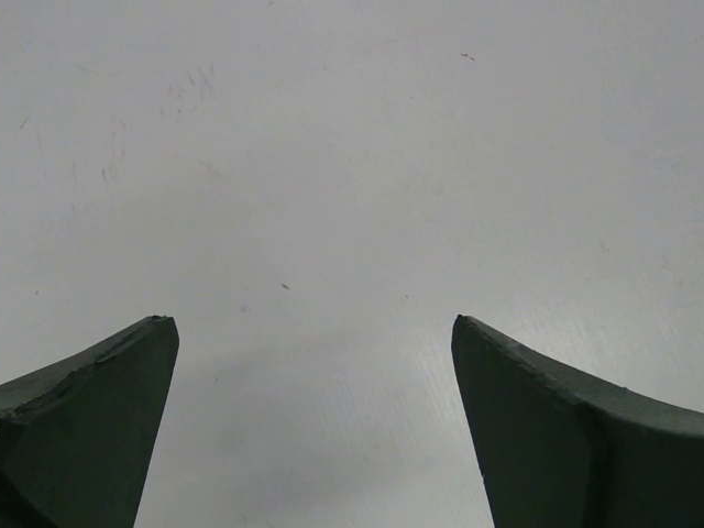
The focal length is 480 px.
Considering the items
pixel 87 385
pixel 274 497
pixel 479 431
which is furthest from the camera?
pixel 274 497

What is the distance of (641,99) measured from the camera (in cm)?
35.6

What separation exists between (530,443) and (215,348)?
0.963 feet

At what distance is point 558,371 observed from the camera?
100mm

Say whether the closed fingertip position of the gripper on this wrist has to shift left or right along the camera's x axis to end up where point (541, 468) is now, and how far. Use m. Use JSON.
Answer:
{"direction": "right", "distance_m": 0.048}

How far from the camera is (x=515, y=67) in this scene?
1.224 feet

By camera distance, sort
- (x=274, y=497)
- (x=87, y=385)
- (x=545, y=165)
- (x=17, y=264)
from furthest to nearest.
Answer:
(x=17, y=264) → (x=545, y=165) → (x=274, y=497) → (x=87, y=385)

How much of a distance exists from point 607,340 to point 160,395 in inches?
11.53

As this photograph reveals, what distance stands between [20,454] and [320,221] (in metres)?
0.304

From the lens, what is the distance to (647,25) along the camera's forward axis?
0.368 meters

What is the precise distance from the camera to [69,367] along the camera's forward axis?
0.306 ft

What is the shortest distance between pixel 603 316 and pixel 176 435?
1.019ft

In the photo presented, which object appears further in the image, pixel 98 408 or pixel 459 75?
pixel 459 75

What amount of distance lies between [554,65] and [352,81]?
0.153 m

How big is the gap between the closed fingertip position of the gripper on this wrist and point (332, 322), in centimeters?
20.0

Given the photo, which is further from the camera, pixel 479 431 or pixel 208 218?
pixel 208 218

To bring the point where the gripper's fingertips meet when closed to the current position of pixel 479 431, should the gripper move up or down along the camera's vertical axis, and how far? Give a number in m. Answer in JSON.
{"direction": "down", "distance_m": 0.024}

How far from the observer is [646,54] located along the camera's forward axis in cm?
36.3

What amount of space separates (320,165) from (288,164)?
0.026m

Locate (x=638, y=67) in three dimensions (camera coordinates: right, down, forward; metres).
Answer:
(0.208, -0.143, 0.362)

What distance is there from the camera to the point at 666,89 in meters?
0.356

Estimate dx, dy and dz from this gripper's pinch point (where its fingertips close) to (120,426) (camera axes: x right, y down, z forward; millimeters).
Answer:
(-41, 17, -43)

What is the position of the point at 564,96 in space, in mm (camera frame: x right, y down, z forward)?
(156, -124, 363)

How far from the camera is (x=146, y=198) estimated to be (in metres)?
0.388

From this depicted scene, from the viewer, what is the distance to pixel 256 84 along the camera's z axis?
1.307ft

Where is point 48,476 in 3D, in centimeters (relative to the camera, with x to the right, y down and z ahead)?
(-5.2, 3.6, 7.7)
